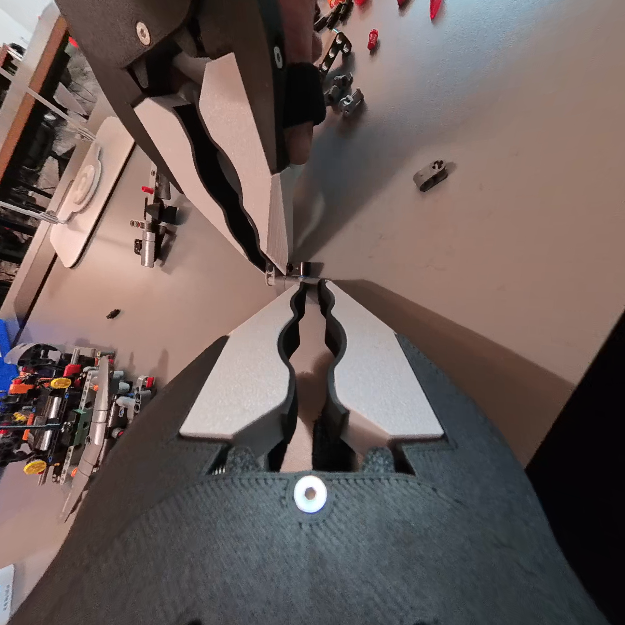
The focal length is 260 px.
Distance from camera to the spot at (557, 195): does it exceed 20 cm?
nope
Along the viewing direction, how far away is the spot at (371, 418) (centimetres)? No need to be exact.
7 cm
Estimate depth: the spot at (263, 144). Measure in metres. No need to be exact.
0.11 m
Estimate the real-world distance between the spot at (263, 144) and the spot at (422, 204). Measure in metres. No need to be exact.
0.08 m
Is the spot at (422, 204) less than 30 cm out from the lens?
yep
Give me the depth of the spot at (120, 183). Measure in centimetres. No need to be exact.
35 cm
